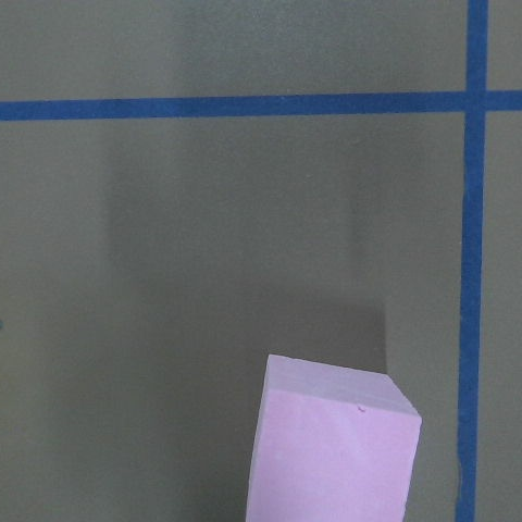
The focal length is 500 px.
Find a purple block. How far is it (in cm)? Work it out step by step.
Position in the image: (337, 429)
Edge pixels: (256, 437), (412, 462)
Size in pixels = √((412 - 256)² + (462 - 437)²) = 158 px
True size ≈ 6.2 cm
Distance from the camera = focal length · true size / size in pixels = 500 · 6.2 / 158 = 19.6 cm
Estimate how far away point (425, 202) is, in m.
0.253
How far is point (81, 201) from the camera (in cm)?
26.5
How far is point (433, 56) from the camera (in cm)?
24.8
